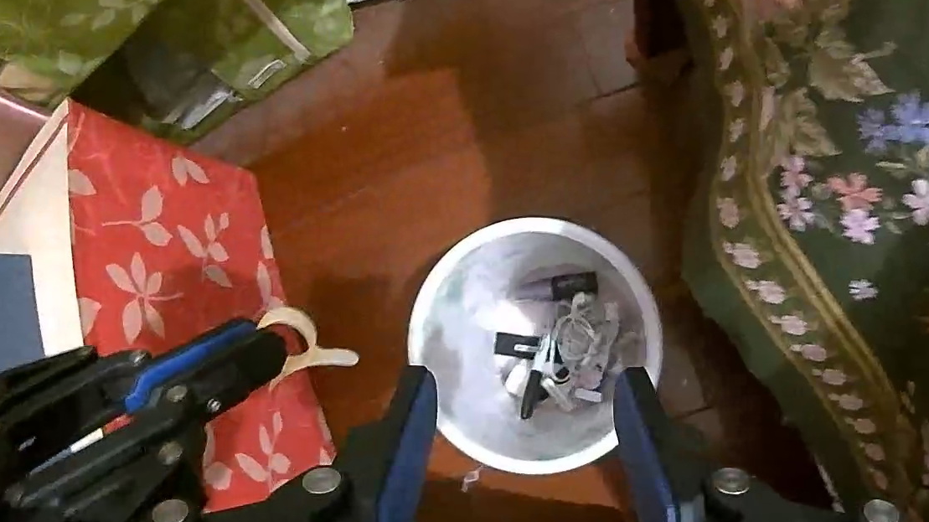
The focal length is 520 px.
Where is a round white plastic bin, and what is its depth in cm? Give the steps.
Pixel: (533, 448)
Edge pixels: (486, 227), (589, 462)
Apparent span = √((589 - 486)² + (462 - 227)²) = 257 px
Real span ≈ 18.8 cm
Distance from the camera = focal length · real span / apparent span = 520 · 18.8 / 257 = 38.0 cm
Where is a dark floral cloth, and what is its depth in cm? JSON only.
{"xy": [912, 80], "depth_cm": 10.3}
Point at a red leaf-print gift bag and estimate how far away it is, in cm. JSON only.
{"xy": [183, 239], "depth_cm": 47.2}
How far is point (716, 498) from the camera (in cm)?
7.1
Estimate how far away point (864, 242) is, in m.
0.14
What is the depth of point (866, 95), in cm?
11.8
